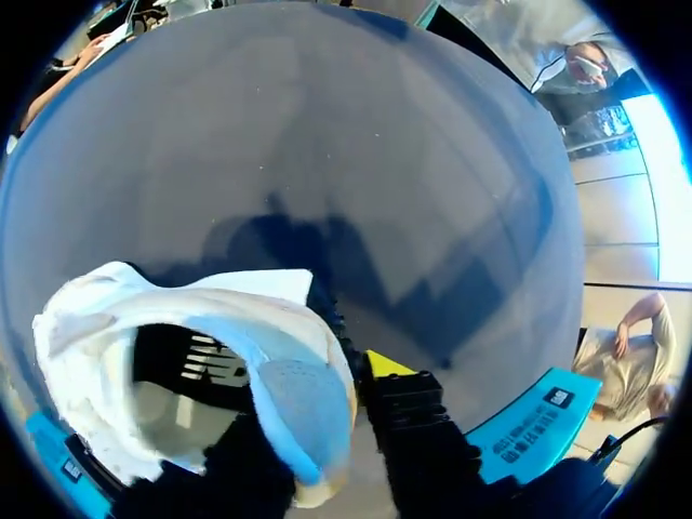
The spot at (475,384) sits 0.216 m from the camera.
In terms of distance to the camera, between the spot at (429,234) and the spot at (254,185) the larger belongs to the spot at (429,234).
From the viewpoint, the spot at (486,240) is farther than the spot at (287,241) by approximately 0.055 m.
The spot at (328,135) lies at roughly 0.169 m from the camera.
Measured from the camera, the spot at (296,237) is 0.163 m away.
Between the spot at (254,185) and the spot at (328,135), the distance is 0.074 m.
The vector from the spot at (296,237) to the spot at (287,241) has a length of 0.008 m.
